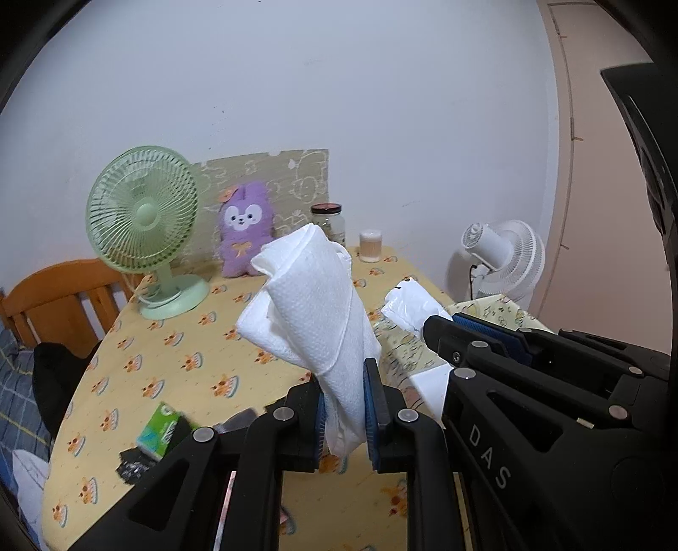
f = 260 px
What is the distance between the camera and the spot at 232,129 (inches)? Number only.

19.7

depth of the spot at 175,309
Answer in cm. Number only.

44.0

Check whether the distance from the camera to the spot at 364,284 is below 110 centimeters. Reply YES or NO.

YES.

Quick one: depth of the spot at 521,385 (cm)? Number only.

6.3

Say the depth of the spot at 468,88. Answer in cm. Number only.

57.3

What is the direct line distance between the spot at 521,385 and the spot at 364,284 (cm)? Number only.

47.3

